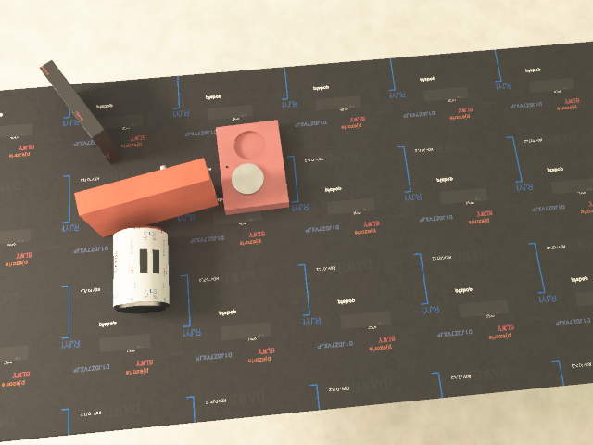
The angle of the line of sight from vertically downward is 16°.
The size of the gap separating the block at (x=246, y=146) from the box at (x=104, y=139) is 15 cm.
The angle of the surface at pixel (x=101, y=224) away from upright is 0°.
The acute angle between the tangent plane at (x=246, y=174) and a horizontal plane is 0°.
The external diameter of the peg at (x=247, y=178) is 5 cm.
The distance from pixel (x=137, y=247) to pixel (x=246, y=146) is 23 cm.
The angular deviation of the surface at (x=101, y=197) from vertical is 90°.
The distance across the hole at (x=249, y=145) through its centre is 5 cm.
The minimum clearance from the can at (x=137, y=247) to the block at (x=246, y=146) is 9 cm.
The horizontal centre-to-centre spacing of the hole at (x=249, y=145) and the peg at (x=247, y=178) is 6 cm.
